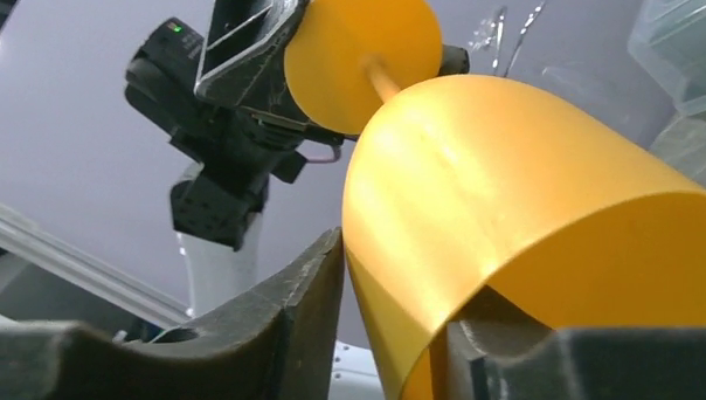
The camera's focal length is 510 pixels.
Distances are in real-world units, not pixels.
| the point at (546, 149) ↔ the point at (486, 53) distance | 67.2 centimeters. |
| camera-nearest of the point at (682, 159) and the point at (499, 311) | The point at (499, 311). |
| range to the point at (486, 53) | 72.4 centimeters. |
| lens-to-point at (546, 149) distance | 10.4 centimeters. |
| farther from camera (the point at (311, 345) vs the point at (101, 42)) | The point at (101, 42). |
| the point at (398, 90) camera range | 21.3 centimeters. |
